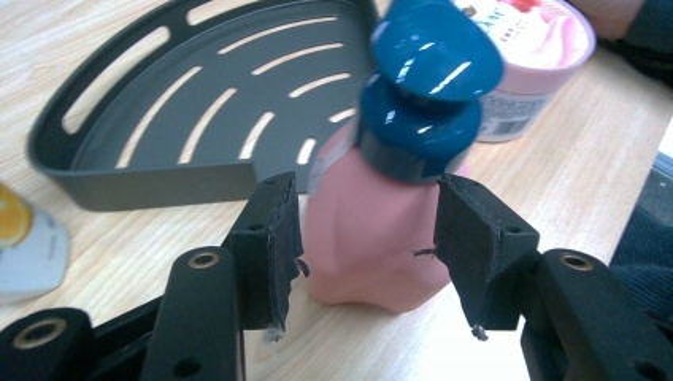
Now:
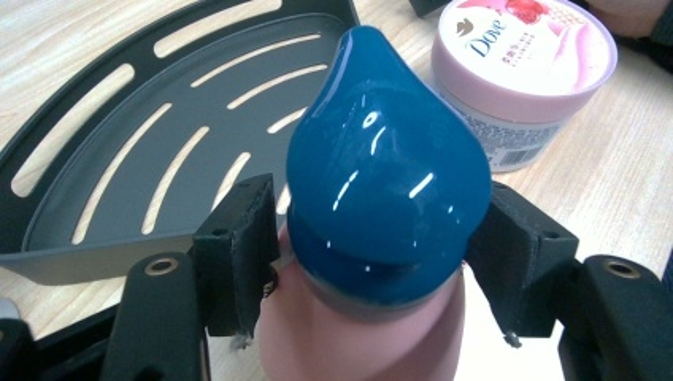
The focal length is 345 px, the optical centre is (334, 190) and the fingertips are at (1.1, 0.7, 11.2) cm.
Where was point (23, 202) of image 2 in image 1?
[71, 137]
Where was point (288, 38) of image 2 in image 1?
[307, 18]
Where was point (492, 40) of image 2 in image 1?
[492, 23]
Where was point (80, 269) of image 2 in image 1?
[122, 194]
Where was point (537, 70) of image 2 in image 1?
[529, 49]
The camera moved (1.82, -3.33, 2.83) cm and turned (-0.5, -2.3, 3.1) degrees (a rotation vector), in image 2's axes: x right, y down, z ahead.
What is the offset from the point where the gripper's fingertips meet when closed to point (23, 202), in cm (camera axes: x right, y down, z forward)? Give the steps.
In image 1: (71, 137)
Lens distortion: small
With the camera's turn undone = (71, 137) rotated by (0.5, 2.3, -3.1) degrees = (90, 149)
Shift in x = 90 - 23 = 67 px
Pixels from centre = 90 - 334 = -244 px
Depth = (focal length · move right - pixels from centre · move ahead) / shift = (345 · 1.82 - (-244) · 2.83) / 67 = (627.9 - (-690.52)) / 67 = 1318.42 / 67 = 19.7 cm
Right of the camera ≈ -18.0 cm
Down from the camera ≈ 0.7 cm
Offset = (right, down, depth) - fingertips = (-18.0, 0.7, 19.7) - (1.1, 0.7, 11.2) = (-19.1, 0.0, 8.5) cm
If I closed now, would that point be between the fingertips? no
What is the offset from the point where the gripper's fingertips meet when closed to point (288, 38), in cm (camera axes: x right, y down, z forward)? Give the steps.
In image 1: (307, 18)
Lens distortion: small
With the camera's turn undone = (307, 18) rotated by (0.5, 2.3, -3.1) degrees = (311, 16)
Shift in x = 311 - 288 = 23 px
Pixels from centre = 311 - 334 = -23 px
Depth = (focal length · move right - pixels from centre · move ahead) / shift = (345 · 1.82 - (-23) · 2.83) / 23 = (627.9 - (-65.09)) / 23 = 692.99 / 23 = 30.1 cm
Right of the camera = (x - centre x) · depth / focal length = (288 - 334) · 30.1 / 345 = -4.0 cm
Down from the camera = (y - centre y) · depth / focal length = (38 - 190) · 30.1 / 345 = -13.3 cm
Offset = (right, down, depth) - fingertips = (-4.0, -13.3, 30.1) - (1.1, 0.7, 11.2) = (-5.1, -14.0, 18.9) cm
If I closed now, would that point be between the fingertips? no
